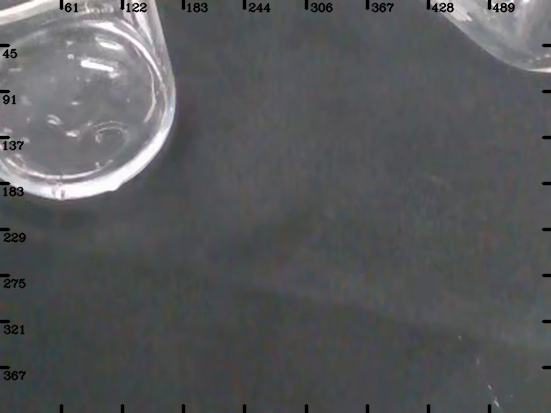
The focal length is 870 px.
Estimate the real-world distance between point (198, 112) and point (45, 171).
approximately 5.2 centimeters
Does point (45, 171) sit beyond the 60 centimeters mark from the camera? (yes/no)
no
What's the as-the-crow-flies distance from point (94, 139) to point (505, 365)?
approximately 13.9 centimeters
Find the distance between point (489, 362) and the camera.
approximately 25.2 centimeters
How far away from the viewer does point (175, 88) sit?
approximately 28.4 centimeters
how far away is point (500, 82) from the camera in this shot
approximately 28.5 centimeters
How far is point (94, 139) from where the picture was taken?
approximately 26.5 centimeters
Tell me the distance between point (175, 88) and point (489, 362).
approximately 13.0 centimeters
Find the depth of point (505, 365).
approximately 25.2 centimeters
